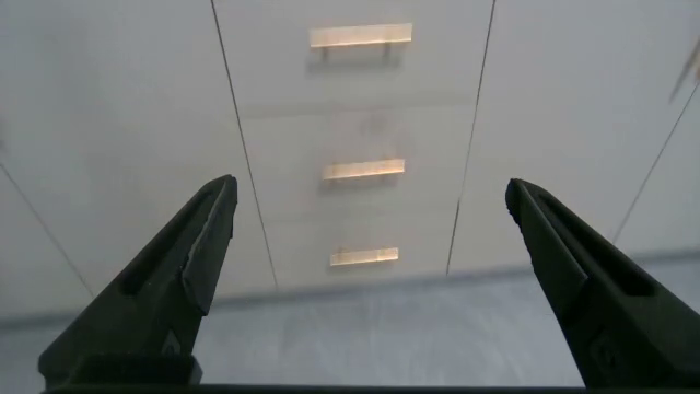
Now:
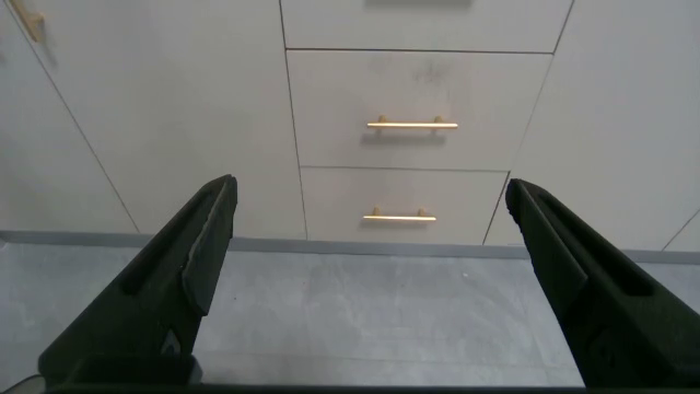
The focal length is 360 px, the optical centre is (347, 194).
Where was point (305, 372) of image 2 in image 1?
out of view
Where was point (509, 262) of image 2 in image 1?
[475, 288]
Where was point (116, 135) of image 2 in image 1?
[74, 209]
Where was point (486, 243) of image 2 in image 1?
[449, 273]
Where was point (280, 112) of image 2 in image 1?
[238, 171]
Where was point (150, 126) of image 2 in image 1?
[109, 197]
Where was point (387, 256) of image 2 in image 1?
[358, 297]
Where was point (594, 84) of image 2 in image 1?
[516, 121]
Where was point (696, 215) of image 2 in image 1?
[627, 223]
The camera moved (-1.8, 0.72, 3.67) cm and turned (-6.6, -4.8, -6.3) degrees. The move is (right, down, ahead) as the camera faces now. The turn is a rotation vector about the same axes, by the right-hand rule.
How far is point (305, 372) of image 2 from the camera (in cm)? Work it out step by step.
Same point in image 1: out of view, so can't triangulate
Depth by eye: about 68.9 cm
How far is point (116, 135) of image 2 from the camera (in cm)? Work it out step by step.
Same point in image 1: (74, 209)
Lens distortion: small
With the camera's turn undone = (74, 209) rotated by (6.6, 4.8, 6.3) degrees = (119, 141)
Parallax in y = 141 - 135 = 6 px, too small to triangulate
Depth by eye: about 68.8 cm
